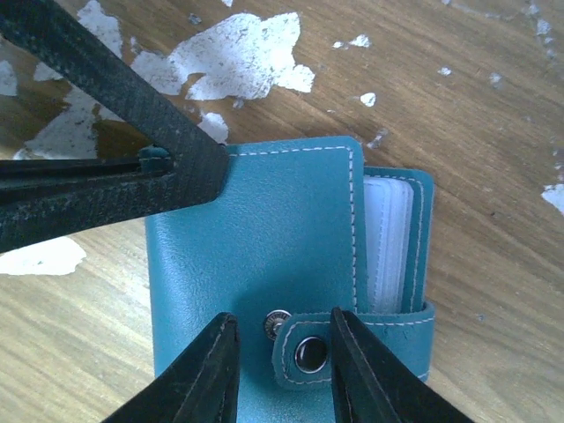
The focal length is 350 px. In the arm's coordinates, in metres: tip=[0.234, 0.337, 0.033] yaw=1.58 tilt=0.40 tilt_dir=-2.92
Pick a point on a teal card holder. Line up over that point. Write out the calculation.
Teal card holder: at (278, 244)
Going straight down, the gripper lands at: (285, 331)
Gap right in the picture ~ -0.002 m
Gap up in the picture ~ 0.024 m
Picture right, in the arm's axes = (cos(yaw), sin(yaw)) = (cos(1.58), sin(1.58)) = (-0.009, 1.000)
Picture up, in the arm's axes = (-sin(yaw), cos(yaw)) = (-1.000, -0.009)
Move = gap right * picture right + gap up * picture up = -0.002 * (-0.009, 1.000) + 0.024 * (-1.000, -0.009) = (-0.024, -0.002) m
Target = tip + move = (0.234, 0.337) + (-0.024, -0.002) = (0.210, 0.335) m
Length of the move = sqrt((-0.024)**2 + (-0.002)**2) = 0.024 m
Lined up to begin with (within 0.02 m)? 0.024 >= 0.02, so no
